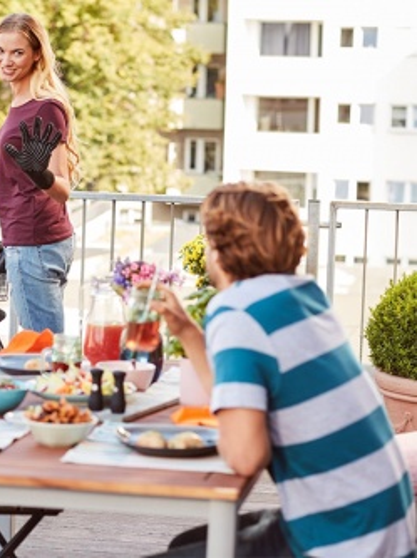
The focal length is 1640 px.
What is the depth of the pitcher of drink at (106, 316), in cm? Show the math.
Edges: (105, 279), (95, 365)
Real span ≈ 19.1 cm
Apparent span = sqrt((105 - 95)^2 + (365 - 279)^2) = 87 px
Distance from the camera = focal length * real span / apparent span = 1640 * 19.1 / 87 = 360.0 cm
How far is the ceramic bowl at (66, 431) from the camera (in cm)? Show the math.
Edges: (27, 425), (97, 421)
Real span ≈ 12.5 cm
Apparent span = sqrt((97 - 27)^2 + (425 - 421)^2) = 70 px
Distance from the camera = focal length * real span / apparent span = 1640 * 12.5 / 70 = 292.9 cm
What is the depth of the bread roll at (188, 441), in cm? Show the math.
Edges: (167, 442), (202, 439)
Real span ≈ 6.2 cm
Apparent span = sqrt((202 - 167)^2 + (442 - 439)^2) = 35 px
Distance from the camera = focal length * real span / apparent span = 1640 * 6.2 / 35 = 290.5 cm
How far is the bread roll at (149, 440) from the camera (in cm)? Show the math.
Edges: (135, 439), (166, 442)
Real span ≈ 5.4 cm
Apparent span = sqrt((166 - 135)^2 + (442 - 439)^2) = 31 px
Distance from the camera = focal length * real span / apparent span = 1640 * 5.4 / 31 = 285.7 cm
